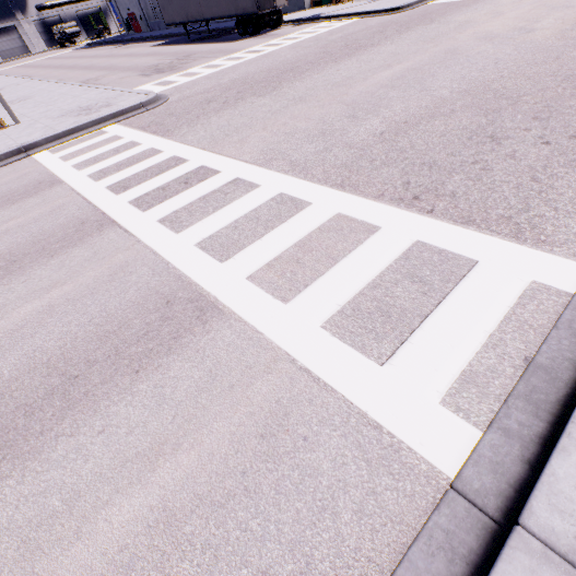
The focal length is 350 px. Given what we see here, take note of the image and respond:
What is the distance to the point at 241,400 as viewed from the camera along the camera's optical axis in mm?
3344

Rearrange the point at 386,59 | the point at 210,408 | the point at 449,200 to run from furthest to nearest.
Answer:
the point at 386,59, the point at 449,200, the point at 210,408

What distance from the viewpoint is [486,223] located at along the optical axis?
14.7 ft

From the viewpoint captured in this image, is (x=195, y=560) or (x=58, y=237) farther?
(x=58, y=237)

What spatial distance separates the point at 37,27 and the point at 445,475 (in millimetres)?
95736

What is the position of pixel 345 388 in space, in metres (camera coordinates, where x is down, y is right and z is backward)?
(0.92, 0.54, -3.18)

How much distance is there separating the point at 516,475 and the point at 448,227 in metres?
3.13

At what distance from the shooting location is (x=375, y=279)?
4155 mm

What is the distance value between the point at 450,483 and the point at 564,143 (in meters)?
5.99

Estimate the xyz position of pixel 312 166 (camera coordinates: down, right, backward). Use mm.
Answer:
(-2396, 490, -6885)

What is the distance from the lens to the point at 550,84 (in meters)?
7.53

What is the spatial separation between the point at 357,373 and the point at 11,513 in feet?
10.3

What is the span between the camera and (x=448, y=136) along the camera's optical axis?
6.65 meters

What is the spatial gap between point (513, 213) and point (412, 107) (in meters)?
4.96

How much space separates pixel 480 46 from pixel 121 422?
1437cm

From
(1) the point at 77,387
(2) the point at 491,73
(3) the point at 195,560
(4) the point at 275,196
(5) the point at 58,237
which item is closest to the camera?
(3) the point at 195,560

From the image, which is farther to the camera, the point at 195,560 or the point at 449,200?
the point at 449,200

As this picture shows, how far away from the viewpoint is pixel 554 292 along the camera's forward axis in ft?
11.3

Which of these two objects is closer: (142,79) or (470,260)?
(470,260)

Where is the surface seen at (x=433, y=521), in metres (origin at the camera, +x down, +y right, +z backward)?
(1.54, 0.96, -2.25)

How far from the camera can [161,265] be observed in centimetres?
539

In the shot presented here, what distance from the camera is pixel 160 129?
11.2m

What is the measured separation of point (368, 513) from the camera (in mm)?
2435
